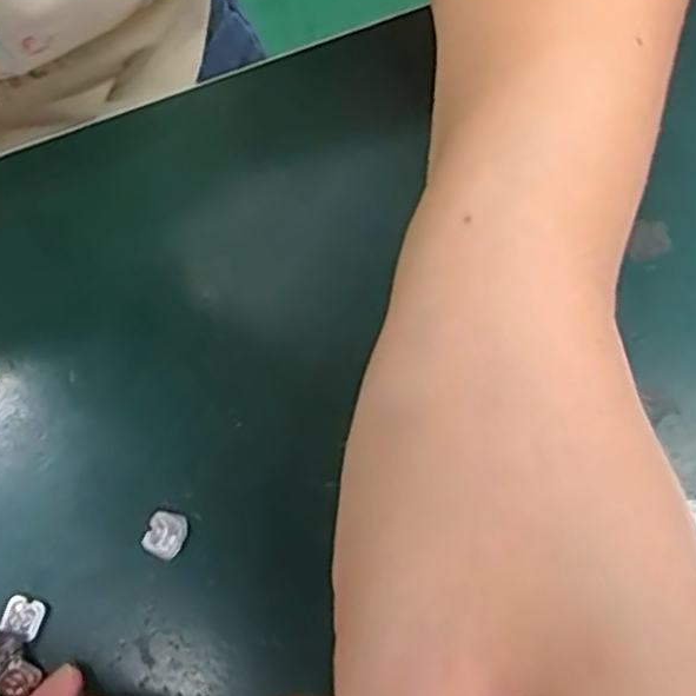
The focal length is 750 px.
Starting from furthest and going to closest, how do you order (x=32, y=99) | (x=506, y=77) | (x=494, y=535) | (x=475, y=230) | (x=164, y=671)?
(x=32, y=99) > (x=164, y=671) > (x=506, y=77) > (x=475, y=230) > (x=494, y=535)

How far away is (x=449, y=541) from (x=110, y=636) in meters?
0.135

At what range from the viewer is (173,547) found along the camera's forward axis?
0.204 meters

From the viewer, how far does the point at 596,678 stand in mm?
96

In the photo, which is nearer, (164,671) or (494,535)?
(494,535)

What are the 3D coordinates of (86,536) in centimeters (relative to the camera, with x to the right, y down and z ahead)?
(-7.2, 5.2, 20.9)

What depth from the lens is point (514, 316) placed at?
112mm

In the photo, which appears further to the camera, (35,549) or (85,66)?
(85,66)

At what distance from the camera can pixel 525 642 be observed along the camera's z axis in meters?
0.098

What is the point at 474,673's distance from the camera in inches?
3.88

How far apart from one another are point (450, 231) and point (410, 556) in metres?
0.053

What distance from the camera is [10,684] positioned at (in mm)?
191

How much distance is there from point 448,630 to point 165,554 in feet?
0.407

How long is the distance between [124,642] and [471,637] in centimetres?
13.2

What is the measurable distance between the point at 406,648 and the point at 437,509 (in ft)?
0.061

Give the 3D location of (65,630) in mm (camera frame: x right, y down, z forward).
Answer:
(-74, 74, 198)

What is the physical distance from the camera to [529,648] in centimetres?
9.8

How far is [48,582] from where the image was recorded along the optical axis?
0.202 m

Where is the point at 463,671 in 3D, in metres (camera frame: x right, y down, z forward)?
(0.015, 0.042, 0.099)

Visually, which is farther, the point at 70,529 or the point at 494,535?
the point at 70,529

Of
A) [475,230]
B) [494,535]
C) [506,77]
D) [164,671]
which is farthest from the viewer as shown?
[164,671]

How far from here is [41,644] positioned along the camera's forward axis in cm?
19.6
